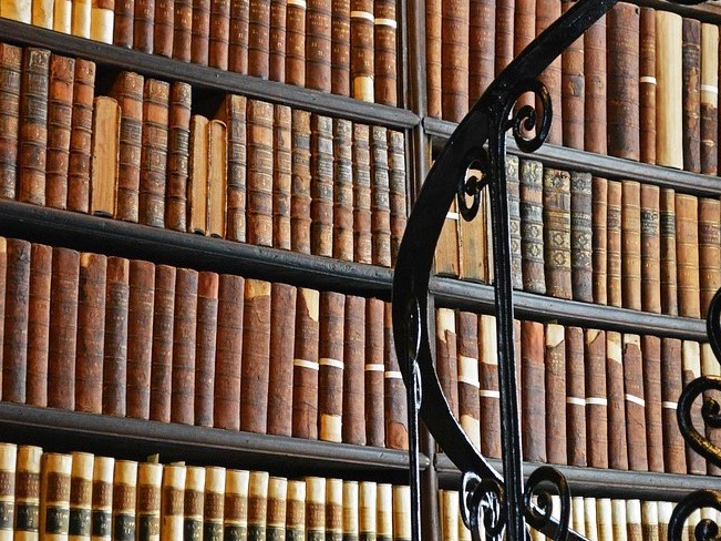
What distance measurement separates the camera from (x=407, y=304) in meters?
1.90

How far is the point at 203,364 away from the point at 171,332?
77 millimetres

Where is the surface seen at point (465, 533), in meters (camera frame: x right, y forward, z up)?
(0.19, 2.65, -0.47)

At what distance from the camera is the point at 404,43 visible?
2808 mm

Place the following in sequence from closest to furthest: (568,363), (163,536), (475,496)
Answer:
(475,496) → (163,536) → (568,363)

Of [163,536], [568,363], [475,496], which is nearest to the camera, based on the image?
[475,496]

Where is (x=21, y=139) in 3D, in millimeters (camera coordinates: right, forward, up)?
(-547, 2350, 212)

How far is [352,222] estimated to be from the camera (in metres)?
2.66

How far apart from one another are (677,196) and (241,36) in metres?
0.99

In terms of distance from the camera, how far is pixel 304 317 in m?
2.56

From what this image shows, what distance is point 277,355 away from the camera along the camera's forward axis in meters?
2.51

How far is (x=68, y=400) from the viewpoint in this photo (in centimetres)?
229

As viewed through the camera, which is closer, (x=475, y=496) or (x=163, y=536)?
(x=475, y=496)

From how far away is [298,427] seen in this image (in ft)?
8.24

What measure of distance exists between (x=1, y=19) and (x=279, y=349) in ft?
2.35

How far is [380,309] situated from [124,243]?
0.48 meters

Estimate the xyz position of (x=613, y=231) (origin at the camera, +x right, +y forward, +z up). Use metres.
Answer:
(0.50, 2.93, 0.08)

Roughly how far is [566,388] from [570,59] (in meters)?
0.66

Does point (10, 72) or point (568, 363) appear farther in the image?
point (568, 363)

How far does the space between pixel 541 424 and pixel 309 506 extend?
509mm

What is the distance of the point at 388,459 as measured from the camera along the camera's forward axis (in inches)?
102

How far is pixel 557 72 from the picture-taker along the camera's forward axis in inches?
114
